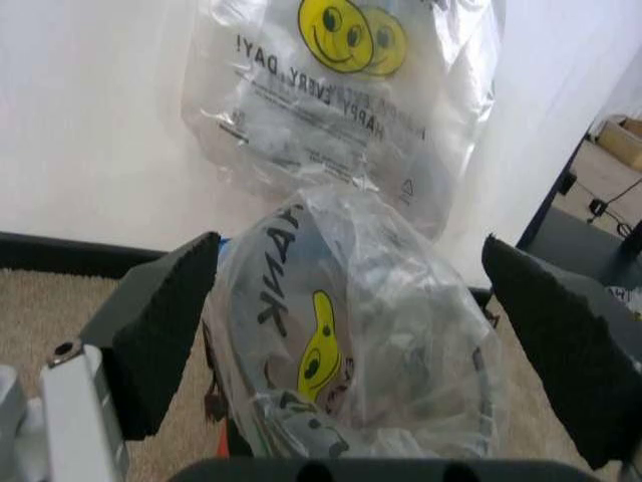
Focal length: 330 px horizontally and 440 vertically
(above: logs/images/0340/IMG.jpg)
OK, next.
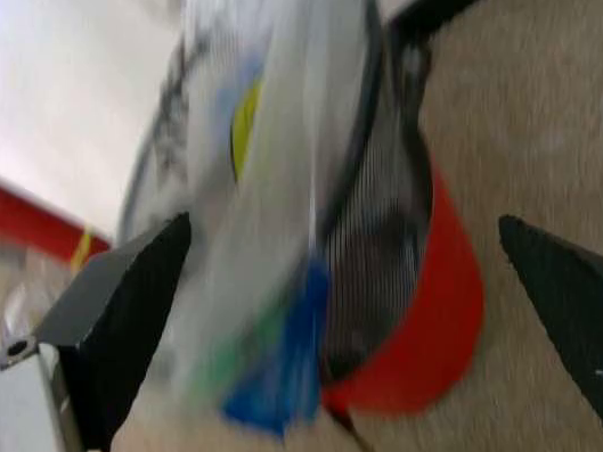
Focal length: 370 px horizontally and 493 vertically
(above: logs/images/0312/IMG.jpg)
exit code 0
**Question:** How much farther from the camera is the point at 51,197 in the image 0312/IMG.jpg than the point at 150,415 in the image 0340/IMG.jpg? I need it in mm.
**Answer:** 730

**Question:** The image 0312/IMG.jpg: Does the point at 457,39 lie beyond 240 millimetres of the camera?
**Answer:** Yes

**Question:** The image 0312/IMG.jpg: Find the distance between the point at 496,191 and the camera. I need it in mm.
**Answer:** 381

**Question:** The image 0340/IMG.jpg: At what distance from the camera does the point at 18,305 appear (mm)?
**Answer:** 458

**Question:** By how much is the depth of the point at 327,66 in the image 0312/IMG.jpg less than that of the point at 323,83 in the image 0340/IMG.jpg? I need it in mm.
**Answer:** 231

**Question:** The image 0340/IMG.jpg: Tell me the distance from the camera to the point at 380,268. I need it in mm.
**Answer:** 339

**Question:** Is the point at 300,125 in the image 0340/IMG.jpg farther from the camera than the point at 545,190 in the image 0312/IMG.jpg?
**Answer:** Yes

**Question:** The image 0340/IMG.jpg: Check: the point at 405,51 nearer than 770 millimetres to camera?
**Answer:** Yes

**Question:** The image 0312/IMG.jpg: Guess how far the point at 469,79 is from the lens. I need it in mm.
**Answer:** 444

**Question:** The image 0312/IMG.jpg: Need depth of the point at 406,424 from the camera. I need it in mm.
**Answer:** 368

